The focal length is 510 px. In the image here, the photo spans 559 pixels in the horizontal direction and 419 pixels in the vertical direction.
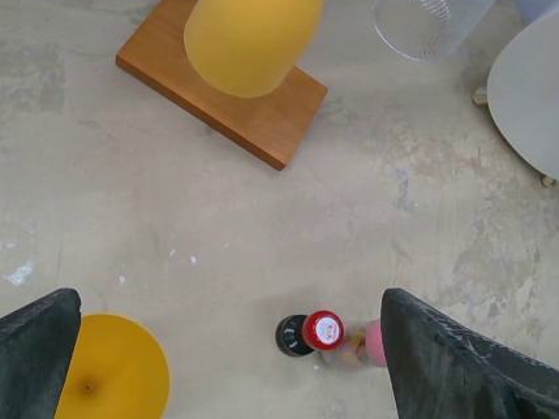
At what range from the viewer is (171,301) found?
1.566 ft

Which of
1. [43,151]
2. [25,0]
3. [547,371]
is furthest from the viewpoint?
[25,0]

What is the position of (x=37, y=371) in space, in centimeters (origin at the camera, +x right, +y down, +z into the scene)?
(-5.7, 3.8, 11.5)

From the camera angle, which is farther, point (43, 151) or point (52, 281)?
point (43, 151)

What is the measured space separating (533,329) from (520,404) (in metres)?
0.638

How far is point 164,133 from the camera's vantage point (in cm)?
52.9

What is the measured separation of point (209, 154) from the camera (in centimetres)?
54.1

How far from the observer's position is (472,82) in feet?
2.406

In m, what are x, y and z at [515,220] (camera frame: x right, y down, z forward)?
(0.311, 0.015, 0.680)

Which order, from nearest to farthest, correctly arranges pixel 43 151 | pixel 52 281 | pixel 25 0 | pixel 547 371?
1. pixel 547 371
2. pixel 52 281
3. pixel 43 151
4. pixel 25 0

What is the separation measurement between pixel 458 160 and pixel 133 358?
50.2cm

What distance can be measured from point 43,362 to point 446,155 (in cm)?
62.5

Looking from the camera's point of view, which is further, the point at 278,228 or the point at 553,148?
the point at 553,148

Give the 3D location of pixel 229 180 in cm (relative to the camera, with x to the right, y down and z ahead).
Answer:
(-5.3, -3.1, 54.0)

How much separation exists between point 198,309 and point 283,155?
0.613ft

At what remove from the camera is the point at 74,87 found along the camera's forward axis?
1.661 feet

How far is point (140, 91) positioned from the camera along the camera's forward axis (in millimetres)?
533

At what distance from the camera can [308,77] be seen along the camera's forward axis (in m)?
0.596

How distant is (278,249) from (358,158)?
0.162 metres

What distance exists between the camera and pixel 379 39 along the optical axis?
690mm

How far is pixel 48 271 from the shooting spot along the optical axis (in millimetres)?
444

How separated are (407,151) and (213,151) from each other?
25.4 centimetres
